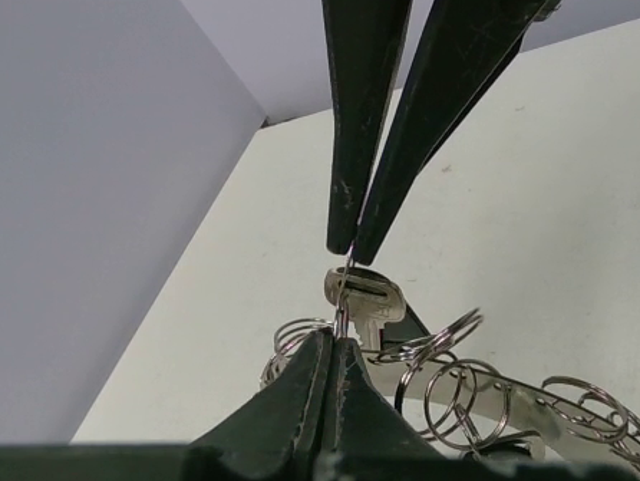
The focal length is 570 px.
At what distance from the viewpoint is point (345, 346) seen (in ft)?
0.432

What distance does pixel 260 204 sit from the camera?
0.762m

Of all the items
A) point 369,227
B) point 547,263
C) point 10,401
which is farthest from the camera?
point 10,401

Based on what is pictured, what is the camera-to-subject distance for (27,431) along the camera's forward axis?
0.625 m

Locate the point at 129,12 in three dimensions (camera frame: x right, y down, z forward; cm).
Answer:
(-25.0, -30.0, 78.0)

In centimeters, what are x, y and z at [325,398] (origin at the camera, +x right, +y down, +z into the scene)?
(0.1, 2.8, 9.8)

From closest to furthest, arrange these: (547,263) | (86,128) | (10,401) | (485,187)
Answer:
(547,263) < (485,187) < (10,401) < (86,128)

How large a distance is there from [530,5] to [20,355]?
2.179 ft

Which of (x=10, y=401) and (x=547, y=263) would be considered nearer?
(x=547, y=263)

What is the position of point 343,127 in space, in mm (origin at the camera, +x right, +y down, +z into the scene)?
(5, -25, 129)

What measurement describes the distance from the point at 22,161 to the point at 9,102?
0.064 metres

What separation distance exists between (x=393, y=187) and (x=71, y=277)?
2.081 feet

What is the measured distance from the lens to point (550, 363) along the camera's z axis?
0.378m

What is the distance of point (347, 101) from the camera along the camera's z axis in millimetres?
125

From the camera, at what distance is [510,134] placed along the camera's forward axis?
1.865 ft

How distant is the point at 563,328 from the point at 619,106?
0.789 feet

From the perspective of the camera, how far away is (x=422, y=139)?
124 mm

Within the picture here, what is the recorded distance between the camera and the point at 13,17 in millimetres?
660

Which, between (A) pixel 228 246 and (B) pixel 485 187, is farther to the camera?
(A) pixel 228 246

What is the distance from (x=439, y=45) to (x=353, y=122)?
2.6 centimetres

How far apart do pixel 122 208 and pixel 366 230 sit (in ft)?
2.156

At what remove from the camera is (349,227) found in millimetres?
145

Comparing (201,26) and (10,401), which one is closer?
(10,401)
